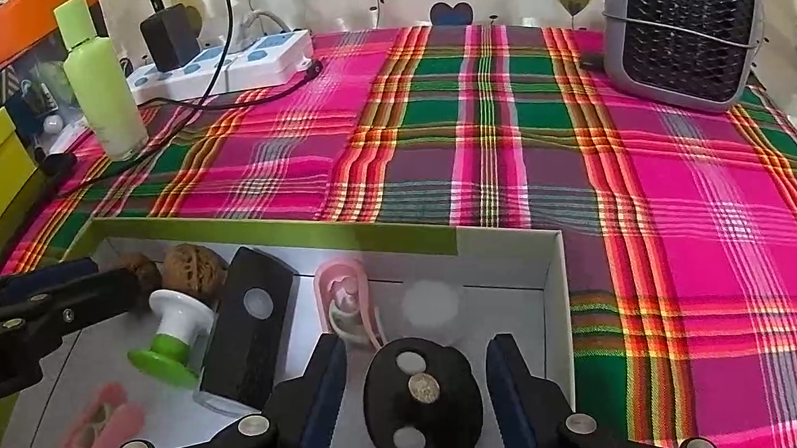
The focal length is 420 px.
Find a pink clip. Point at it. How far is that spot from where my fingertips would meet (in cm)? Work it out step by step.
Where the fingertips would meet: at (416, 355), depth ≈ 12.9 cm
Pink clip: at (341, 287), depth ≈ 15.7 cm
Forward = object depth - fingertip depth = 15.7 - 12.9 = 2.8 cm
Right of the fingertips ≈ -2.8 cm
Down from the fingertips ≈ -1.9 cm
Straight-line distance = sqrt(forward^2 + right^2 + down^2) = sqrt(2.8^2 + (-2.8)^2 + (-1.9)^2) = 4.4 cm
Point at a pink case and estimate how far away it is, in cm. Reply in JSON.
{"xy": [110, 420], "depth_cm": 12.4}
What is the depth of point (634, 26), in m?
0.22
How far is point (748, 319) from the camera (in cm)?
13.8
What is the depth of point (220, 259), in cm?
17.9
